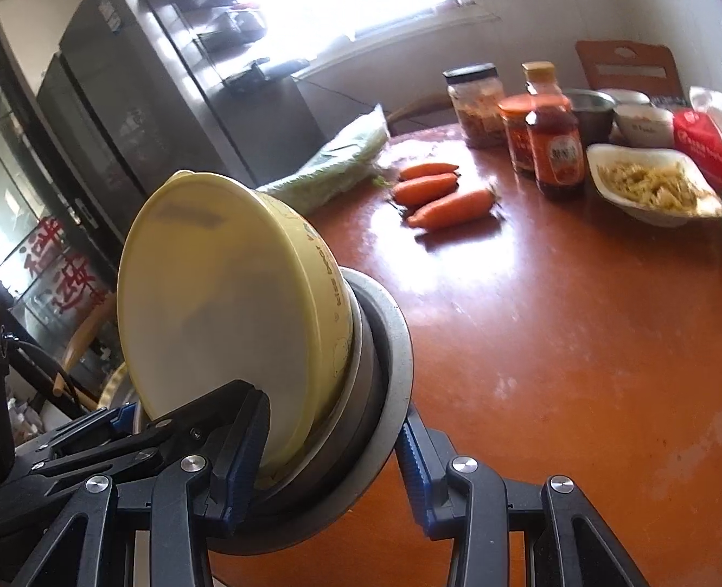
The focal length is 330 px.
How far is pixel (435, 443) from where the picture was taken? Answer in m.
About 0.088 m.
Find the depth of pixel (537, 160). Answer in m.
Around 0.322 m.
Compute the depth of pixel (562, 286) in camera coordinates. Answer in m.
Its depth is about 0.243 m.
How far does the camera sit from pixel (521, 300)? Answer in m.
I'd say 0.250 m.
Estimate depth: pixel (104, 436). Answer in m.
It's roughly 0.132 m from the lens.
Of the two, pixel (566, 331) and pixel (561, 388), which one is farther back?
Pixel (566, 331) sits farther back.
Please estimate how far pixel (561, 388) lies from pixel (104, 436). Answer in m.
About 0.277 m.
